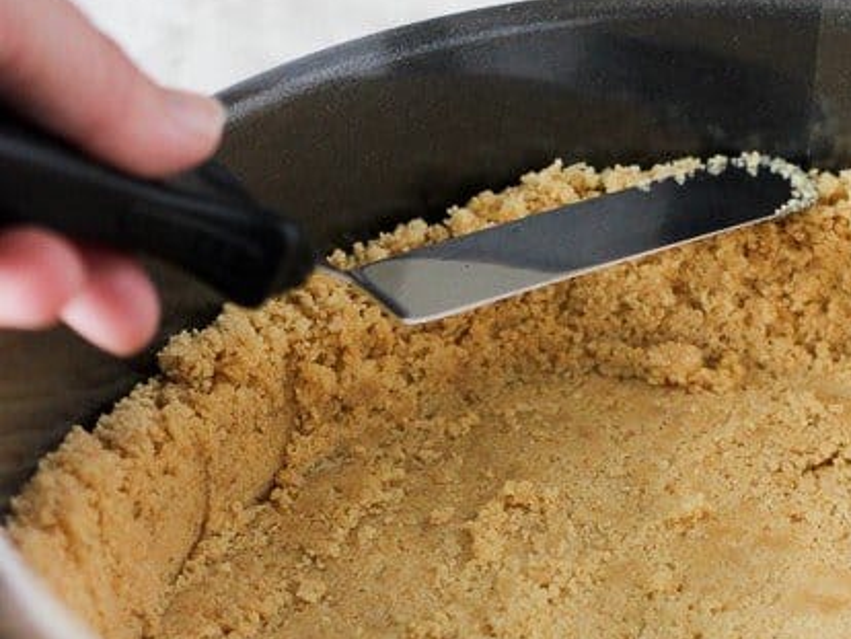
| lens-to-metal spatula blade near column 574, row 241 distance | 0.636 m |
